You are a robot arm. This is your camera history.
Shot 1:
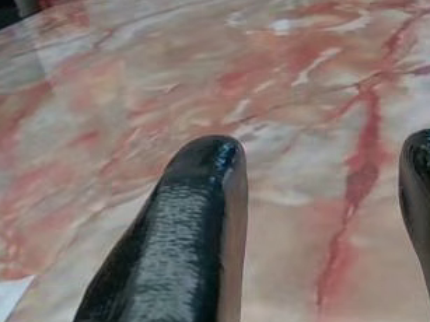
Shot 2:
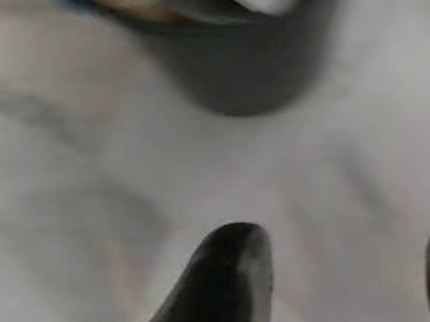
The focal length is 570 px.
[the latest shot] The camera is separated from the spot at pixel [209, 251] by 3.2 inches.
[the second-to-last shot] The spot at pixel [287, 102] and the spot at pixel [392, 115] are 3.2 inches apart.
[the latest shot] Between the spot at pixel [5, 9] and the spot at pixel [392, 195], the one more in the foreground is the spot at pixel [392, 195].
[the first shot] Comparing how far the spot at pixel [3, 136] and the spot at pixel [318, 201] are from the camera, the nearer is the spot at pixel [318, 201].
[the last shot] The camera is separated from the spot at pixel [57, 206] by 28.9 inches.
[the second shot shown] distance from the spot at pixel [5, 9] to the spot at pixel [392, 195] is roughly 22.4 inches
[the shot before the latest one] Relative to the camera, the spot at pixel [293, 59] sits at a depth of 18.2 inches.
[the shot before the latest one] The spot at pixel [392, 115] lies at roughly 12.9 inches from the camera.
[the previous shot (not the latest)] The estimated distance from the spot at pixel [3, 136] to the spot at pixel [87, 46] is 9.9 inches.
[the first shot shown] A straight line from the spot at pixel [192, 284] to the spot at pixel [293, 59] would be 16.5 inches long.
